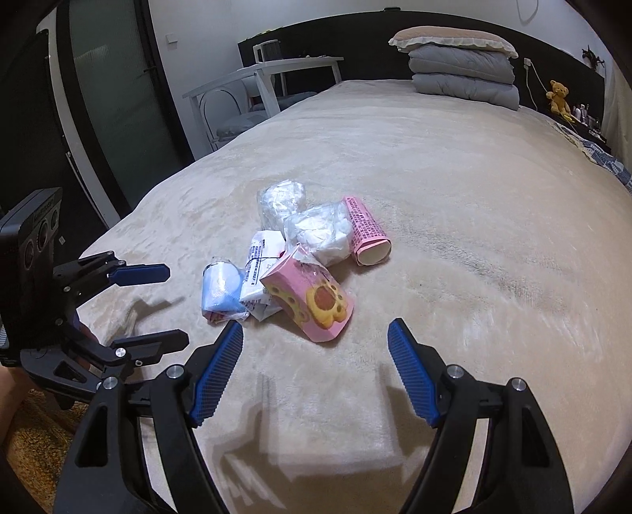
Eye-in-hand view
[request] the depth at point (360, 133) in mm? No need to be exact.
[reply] 440
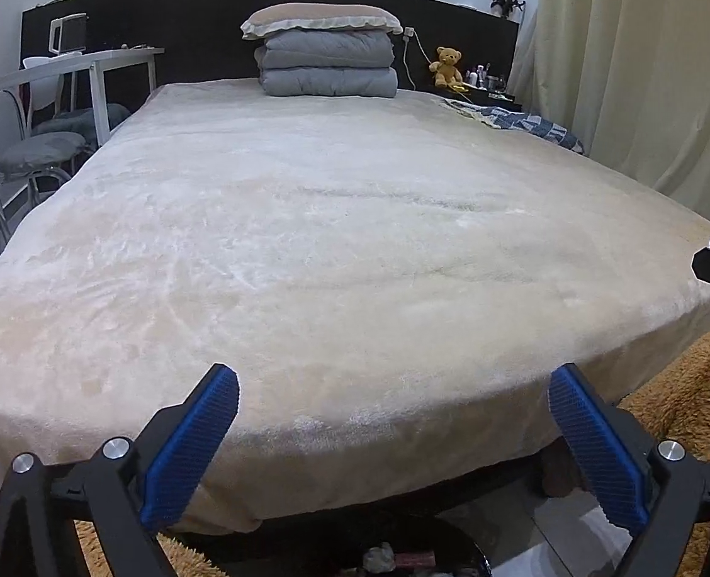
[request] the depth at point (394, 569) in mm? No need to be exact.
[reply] 503
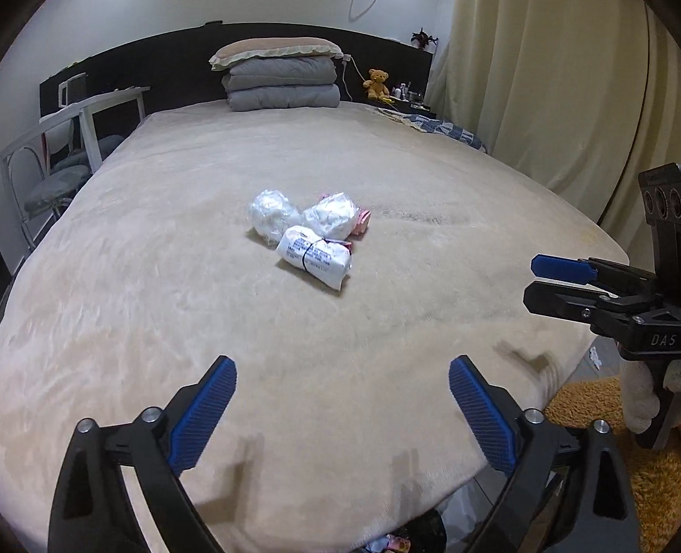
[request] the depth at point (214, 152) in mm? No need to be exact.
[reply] 532
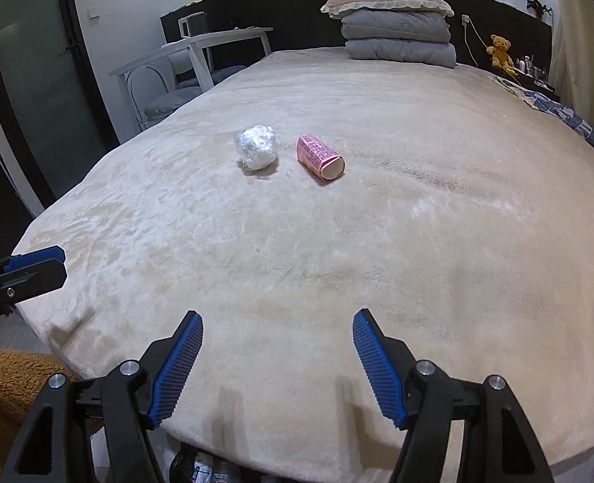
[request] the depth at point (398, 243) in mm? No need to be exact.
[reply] 220
